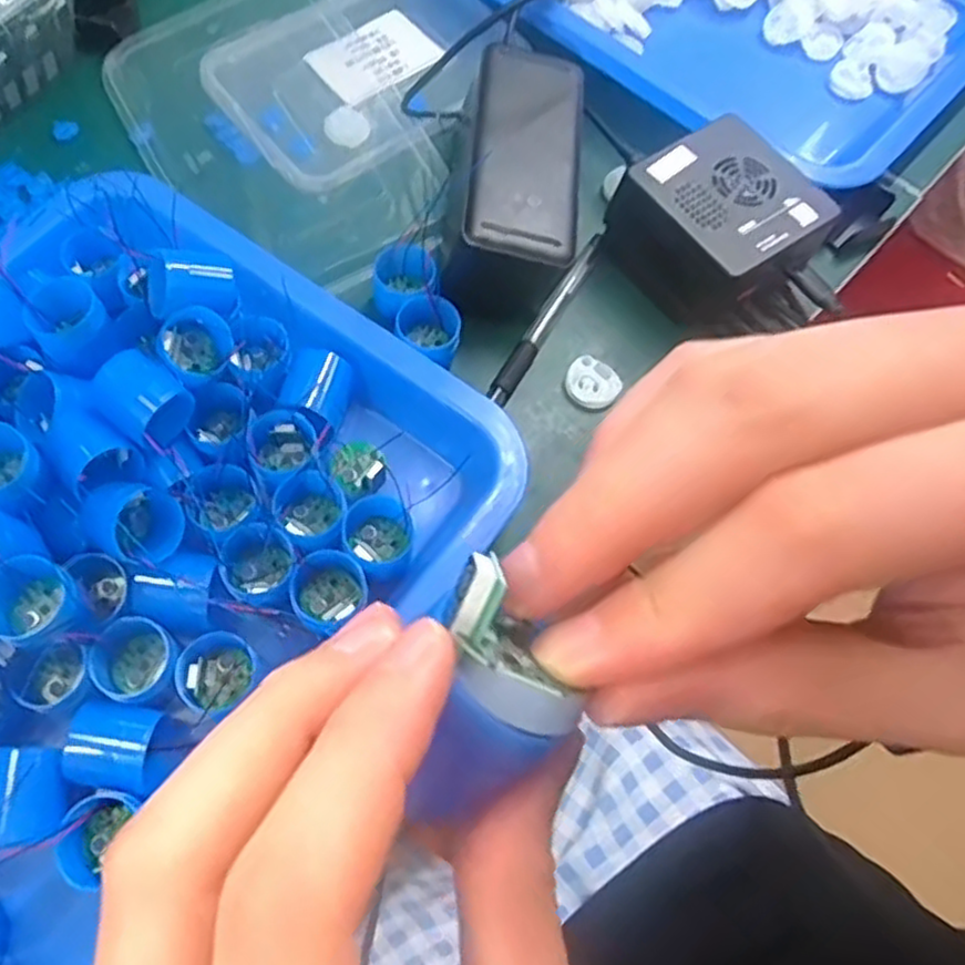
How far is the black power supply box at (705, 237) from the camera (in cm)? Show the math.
Edges: (603, 220), (838, 220)
Physical size ≈ 11.6 cm
Size in pixels = 838 - 603 = 235 px
Focal length ≈ 770 px
Depth = focal length · physical size / size in pixels = 770 · 11.6 / 235 = 38.0 cm
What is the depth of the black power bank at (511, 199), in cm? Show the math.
Edges: (534, 51), (497, 320)
Physical size ≈ 13.5 cm
Size in pixels = √((534 - 497)² + (320 - 51)²) = 272 px
Depth = focal length · physical size / size in pixels = 770 · 13.5 / 272 = 38.2 cm
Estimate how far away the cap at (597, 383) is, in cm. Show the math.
Edges: (568, 366), (614, 402)
Physical size ≈ 2.8 cm
Size in pixels = √((614 - 568)² + (402 - 366)²) = 58 px
Depth = focal length · physical size / size in pixels = 770 · 2.8 / 58 = 37.2 cm
